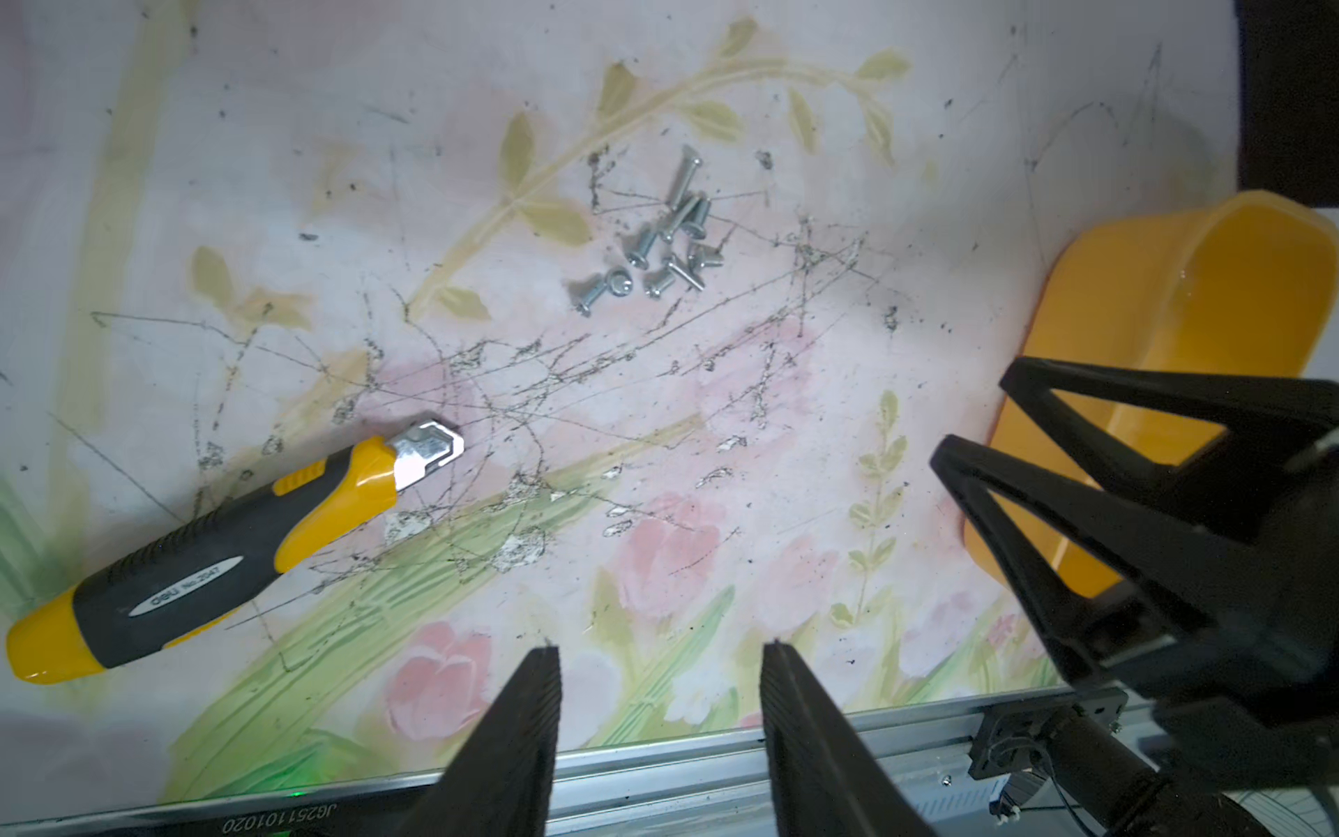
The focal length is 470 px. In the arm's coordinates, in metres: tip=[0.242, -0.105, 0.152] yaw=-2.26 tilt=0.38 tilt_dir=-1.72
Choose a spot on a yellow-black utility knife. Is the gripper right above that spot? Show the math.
Yellow-black utility knife: at (174, 588)
Spot straight below the gripper: (565, 441)
Gap right in the image ≈ -0.144 m
Gap up in the image ≈ -0.029 m
Image right, in the arm's axes = (cos(yaw), sin(yaw)) = (cos(-2.26), sin(-2.26)) = (-0.636, -0.772)
Image up, in the arm's axes = (-sin(yaw), cos(yaw)) = (0.772, -0.636)
Move = gap right × image right + gap up × image up = -0.144 × (-0.636, -0.772) + (-0.029) × (0.772, -0.636) = (0.069, 0.130) m
New position = tip + move = (0.242, -0.105) + (0.069, 0.130) = (0.311, 0.025) m
Length of the move = √(0.069² + 0.130²) = 0.147 m
Lined up (within 0.02 m)? 0.147 ≥ 0.02, so no
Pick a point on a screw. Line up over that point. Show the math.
Screw: at (690, 152)
Spot straight below the gripper: (565, 441)
Gap right in the image ≈ 0.059 m
Gap up in the image ≈ 0.119 m
Image right, in the arm's axes = (cos(yaw), sin(yaw)) = (cos(-2.26), sin(-2.26)) = (-0.636, -0.772)
Image up, in the arm's axes = (-sin(yaw), cos(yaw)) = (0.772, -0.636)
Move = gap right × image right + gap up × image up = 0.059 × (-0.636, -0.772) + 0.119 × (0.772, -0.636) = (0.054, -0.121) m
New position = tip + move = (0.242, -0.105) + (0.054, -0.121) = (0.296, -0.226) m
Length of the move = √(0.054² + (-0.121)²) = 0.133 m
Lined up to begin with (within 0.02 m)? 0.133 ≥ 0.02, so no
